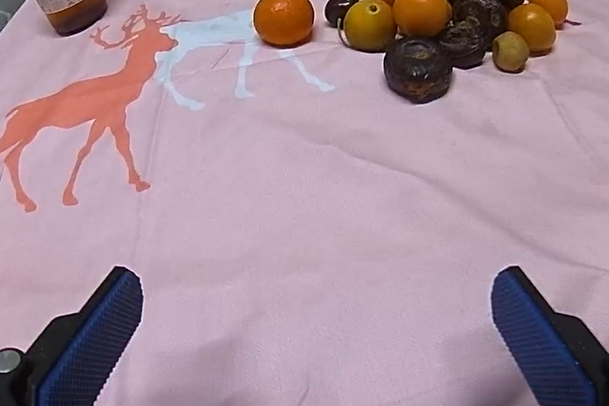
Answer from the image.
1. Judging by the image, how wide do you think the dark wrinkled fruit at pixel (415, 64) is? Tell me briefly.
The dark wrinkled fruit at pixel (415, 64): about 0.04 m.
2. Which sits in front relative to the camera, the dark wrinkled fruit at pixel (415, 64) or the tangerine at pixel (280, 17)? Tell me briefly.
The dark wrinkled fruit is nearer the lens.
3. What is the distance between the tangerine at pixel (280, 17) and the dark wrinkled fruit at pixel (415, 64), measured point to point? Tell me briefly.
Around 0.11 m, point to point.
